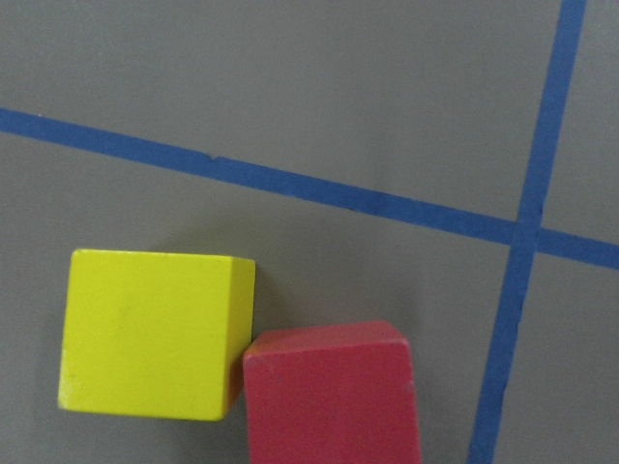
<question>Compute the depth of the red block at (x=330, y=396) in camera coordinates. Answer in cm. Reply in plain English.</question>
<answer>The z-distance from the camera to the red block at (x=330, y=396) is 13.0 centimetres.</answer>
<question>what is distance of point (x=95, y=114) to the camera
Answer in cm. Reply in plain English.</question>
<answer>In camera coordinates, point (x=95, y=114) has a depth of 18.5 centimetres.</answer>
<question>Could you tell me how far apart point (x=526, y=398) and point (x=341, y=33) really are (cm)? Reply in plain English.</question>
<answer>The 3D distance between point (x=526, y=398) and point (x=341, y=33) comes to 16.3 centimetres.</answer>
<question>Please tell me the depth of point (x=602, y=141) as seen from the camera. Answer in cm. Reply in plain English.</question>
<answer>The image puts point (x=602, y=141) at a depth of 17.8 centimetres.</answer>
